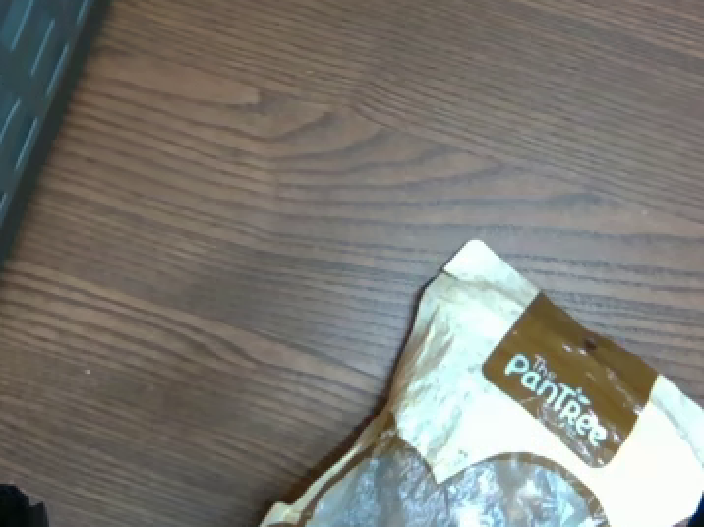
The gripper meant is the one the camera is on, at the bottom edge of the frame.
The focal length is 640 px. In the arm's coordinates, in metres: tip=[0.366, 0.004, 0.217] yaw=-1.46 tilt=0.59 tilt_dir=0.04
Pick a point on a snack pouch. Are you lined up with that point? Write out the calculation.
Snack pouch: pixel (535, 455)
Where the gripper would land: (320, 424)
Error right in the image ≈ 0.095 m
Error up in the image ≈ -0.011 m
Image right, in the arm's axes = (cos(yaw), sin(yaw)) = (cos(-1.46), sin(-1.46)) = (0.111, -0.994)
Image up, in the arm's axes = (-sin(yaw), cos(yaw)) = (0.994, 0.111)
Move = error right * image right + error up * image up = 0.095 * (0.111, -0.994) + (-0.011) * (0.994, 0.111) = (0.000, -0.096) m
Goal = tip + move = (0.366, 0.004) + (0.000, -0.096) = (0.366, -0.092) m
Length of the move = sqrt(0.000^2 + (-0.096)^2) = 0.096 m
Lined up (within 0.02 m)? 0.096 >= 0.02, so no
